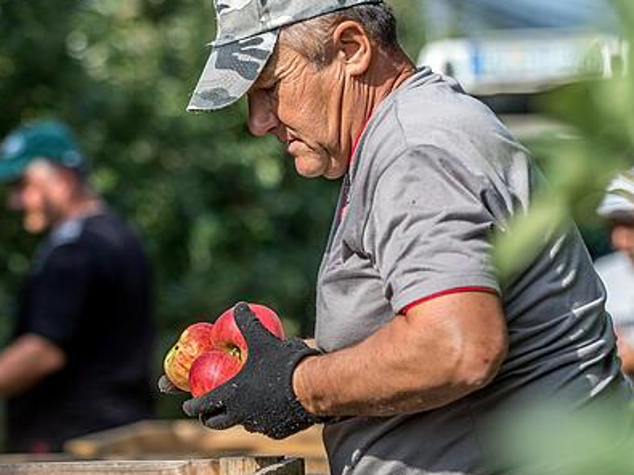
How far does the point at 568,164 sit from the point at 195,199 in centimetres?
1691

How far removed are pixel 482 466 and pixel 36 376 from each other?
600 cm

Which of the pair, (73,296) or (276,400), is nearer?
(276,400)

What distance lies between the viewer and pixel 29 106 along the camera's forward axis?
51.1 ft

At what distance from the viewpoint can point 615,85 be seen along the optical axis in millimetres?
1573

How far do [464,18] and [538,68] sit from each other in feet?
46.2

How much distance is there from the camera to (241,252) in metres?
19.5

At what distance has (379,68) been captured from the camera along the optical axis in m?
4.75

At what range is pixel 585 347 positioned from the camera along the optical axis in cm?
440

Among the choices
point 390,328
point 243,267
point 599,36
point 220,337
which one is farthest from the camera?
point 243,267

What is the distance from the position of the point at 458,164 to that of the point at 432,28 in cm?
2840

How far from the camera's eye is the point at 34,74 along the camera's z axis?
15.5m

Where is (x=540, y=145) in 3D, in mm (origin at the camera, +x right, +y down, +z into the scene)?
(114, -47, 1653)

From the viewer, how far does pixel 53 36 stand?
15205 millimetres

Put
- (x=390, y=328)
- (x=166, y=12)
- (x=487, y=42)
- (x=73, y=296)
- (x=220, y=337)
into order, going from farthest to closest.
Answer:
(x=166, y=12) > (x=487, y=42) > (x=73, y=296) > (x=220, y=337) > (x=390, y=328)

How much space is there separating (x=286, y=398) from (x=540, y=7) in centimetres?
1683

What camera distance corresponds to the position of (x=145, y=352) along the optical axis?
10.7m

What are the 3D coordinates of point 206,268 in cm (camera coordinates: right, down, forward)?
(-63, 18, 1830)

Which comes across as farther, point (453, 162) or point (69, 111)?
point (69, 111)

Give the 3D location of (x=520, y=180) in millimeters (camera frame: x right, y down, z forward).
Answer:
(266, -74, 4214)

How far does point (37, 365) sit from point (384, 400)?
6.14 m

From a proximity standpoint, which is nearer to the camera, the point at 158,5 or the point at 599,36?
the point at 599,36

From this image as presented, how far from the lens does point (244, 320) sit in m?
4.70
